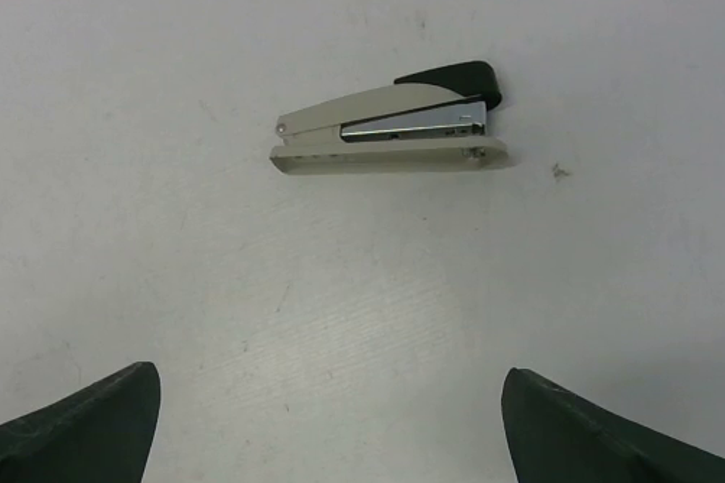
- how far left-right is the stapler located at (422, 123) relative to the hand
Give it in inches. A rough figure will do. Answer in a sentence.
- Centering the tool tip on the stapler located at (422, 123) calls for a sideways translation of 2 inches right.
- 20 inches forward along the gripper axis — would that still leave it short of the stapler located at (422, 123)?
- No
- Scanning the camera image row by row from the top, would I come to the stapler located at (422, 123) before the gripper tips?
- Yes.
